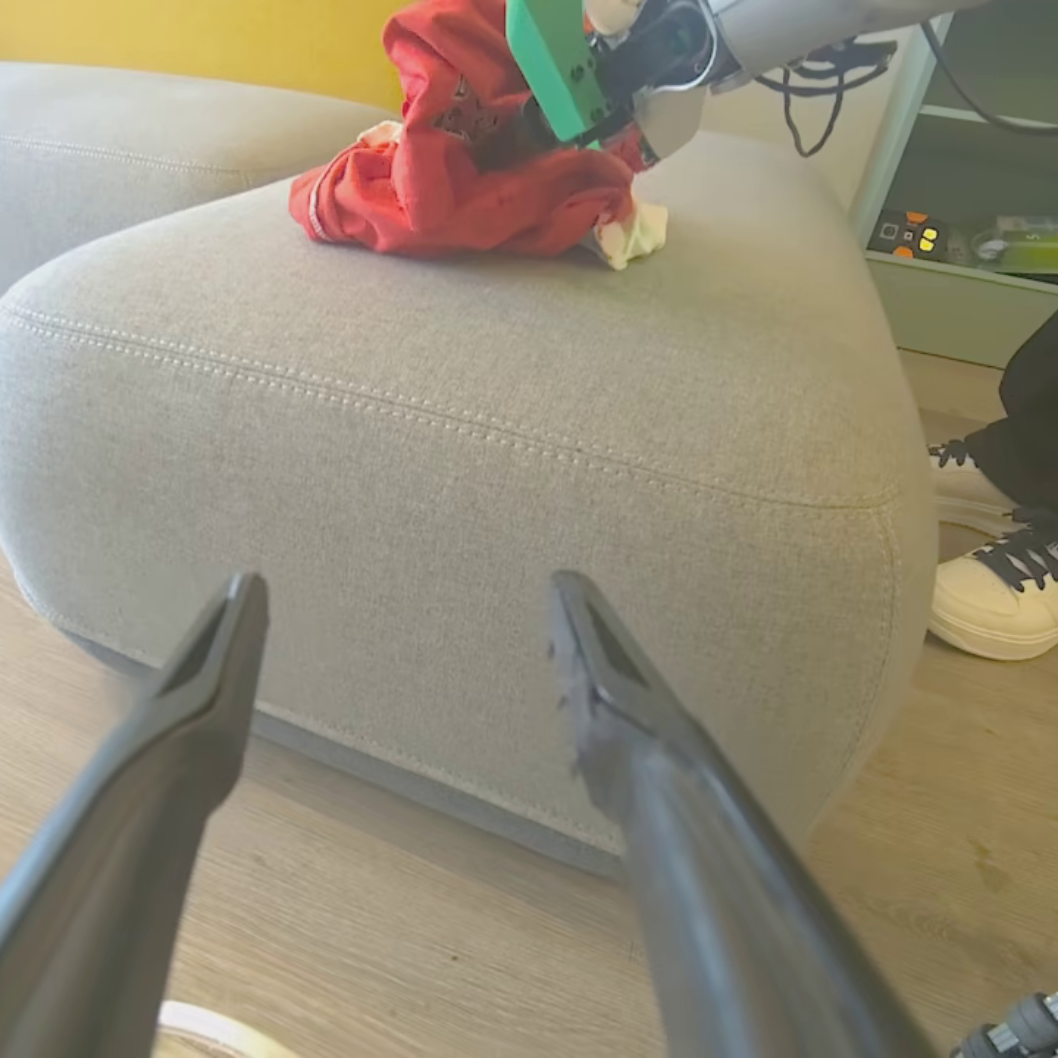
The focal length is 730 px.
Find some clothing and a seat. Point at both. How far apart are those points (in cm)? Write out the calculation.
Clothing: pixel (445, 199), depth ~ 37.8 cm
Seat: pixel (445, 440), depth ~ 33.1 cm
Gap across the image ~ 13.1 cm
Depth gap = 37.8 - 33.1 = 4.7 cm
Distance = sqrt(gap across the image**2 + depth gap**2) = sqrt(13.1**2 + 4.7**2) = 13.9 cm
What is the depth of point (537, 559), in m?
0.326
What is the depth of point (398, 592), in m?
0.363
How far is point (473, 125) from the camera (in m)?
0.362
